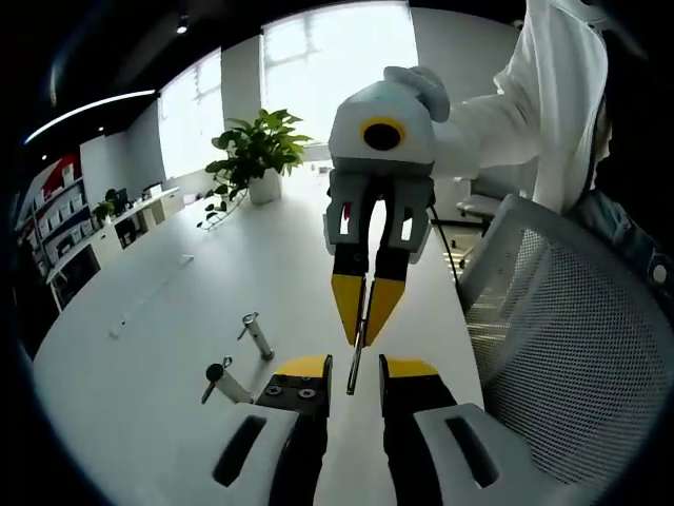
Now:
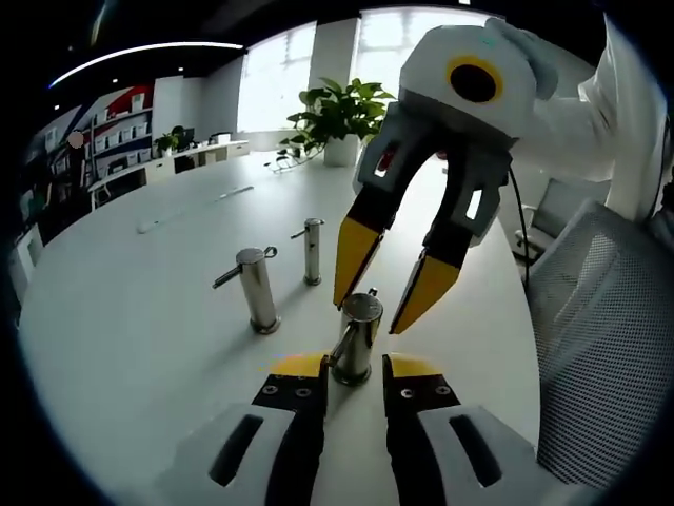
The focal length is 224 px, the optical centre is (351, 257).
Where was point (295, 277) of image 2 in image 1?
[254, 355]
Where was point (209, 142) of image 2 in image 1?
[142, 199]
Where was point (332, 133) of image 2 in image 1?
[251, 174]
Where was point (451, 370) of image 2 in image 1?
hidden
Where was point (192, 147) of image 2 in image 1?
[128, 208]
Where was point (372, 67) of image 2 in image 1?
[281, 81]
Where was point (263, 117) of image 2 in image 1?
[188, 157]
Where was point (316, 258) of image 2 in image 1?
[263, 341]
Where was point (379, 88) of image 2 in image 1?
[286, 113]
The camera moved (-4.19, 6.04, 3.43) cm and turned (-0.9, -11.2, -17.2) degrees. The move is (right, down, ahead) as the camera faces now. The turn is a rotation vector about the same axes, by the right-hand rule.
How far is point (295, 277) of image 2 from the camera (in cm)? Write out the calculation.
Match in image 1: (254, 355)
Lens distortion: too large to triangulate
Estimated depth ≈ 21.9 cm
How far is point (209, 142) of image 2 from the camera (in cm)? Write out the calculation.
Match in image 1: (142, 199)
Lens distortion: too large to triangulate
Estimated depth ≈ 279.9 cm
